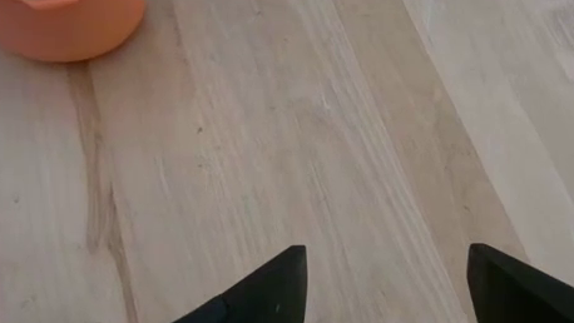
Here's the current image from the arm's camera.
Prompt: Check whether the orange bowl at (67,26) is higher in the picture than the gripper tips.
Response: Yes.

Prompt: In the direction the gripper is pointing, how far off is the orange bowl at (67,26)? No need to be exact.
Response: Projected onto the approach axis, the distance from the fingertips to the orange bowl at (67,26) comes to 9 cm.

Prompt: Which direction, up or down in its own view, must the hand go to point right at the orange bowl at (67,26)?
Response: Aiming the end effector at the orange bowl at (67,26) requires, in the camera image, a move up.

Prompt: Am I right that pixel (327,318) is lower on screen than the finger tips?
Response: Yes.

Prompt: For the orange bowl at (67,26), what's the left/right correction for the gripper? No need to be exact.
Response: The left/right displacement of the orange bowl at (67,26) relative to the tool tip is 13 cm left.

